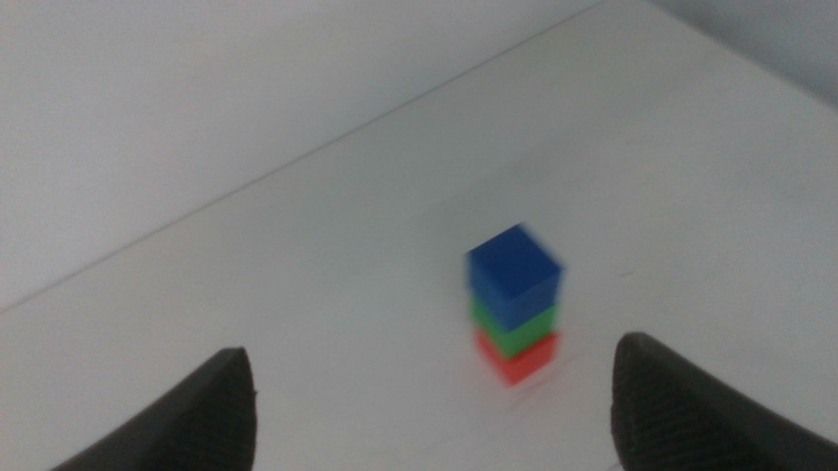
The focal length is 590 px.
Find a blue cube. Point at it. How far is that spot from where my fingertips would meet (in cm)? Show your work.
Where the fingertips would meet: pixel (444, 380), depth ≈ 11.9 cm
Blue cube: pixel (513, 270), depth ≈ 42.0 cm
Forward = object depth - fingertip depth = 42.0 - 11.9 = 30.1 cm
Right of the fingertips ≈ 5.9 cm
Down from the fingertips ≈ -0.6 cm
Distance = √(forward² + right² + down²) = √(30.1² + 5.9² + (-0.6)²) = 30.7 cm
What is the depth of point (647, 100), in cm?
72.0
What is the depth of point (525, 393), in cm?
51.7
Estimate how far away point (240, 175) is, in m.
0.67
